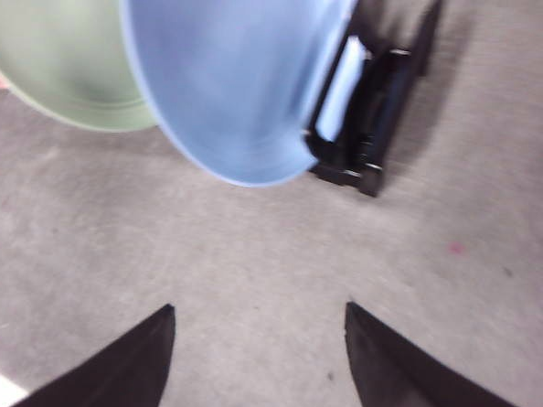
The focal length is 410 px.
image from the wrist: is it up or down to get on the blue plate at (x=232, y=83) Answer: up
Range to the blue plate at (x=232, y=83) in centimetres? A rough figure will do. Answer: 28
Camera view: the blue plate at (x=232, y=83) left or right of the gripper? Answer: left
